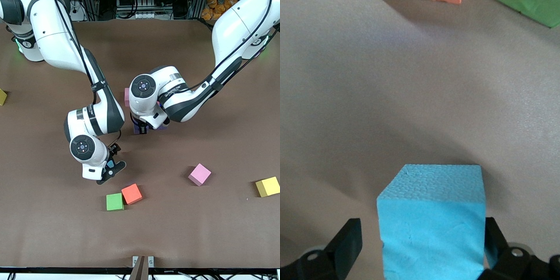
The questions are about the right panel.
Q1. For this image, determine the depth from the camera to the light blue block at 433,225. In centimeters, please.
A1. 10.9 cm

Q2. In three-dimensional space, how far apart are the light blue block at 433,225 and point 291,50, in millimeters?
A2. 165 mm

